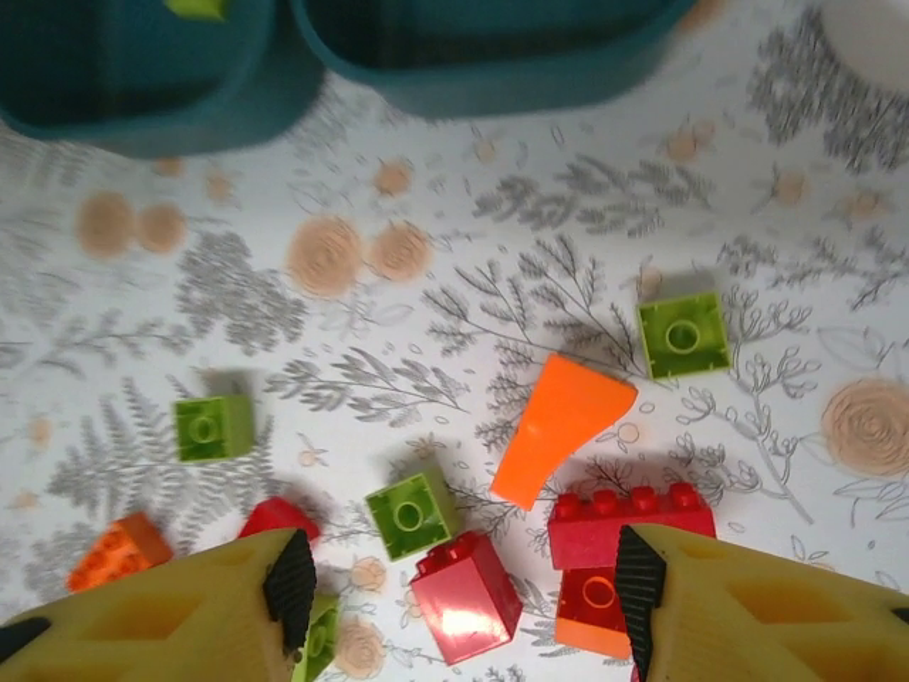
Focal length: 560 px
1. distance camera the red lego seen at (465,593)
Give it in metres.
Approximately 0.231 m.
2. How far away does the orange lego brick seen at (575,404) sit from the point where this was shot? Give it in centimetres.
Approximately 22.3 cm.
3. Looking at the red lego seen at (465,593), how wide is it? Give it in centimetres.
Approximately 4.1 cm.
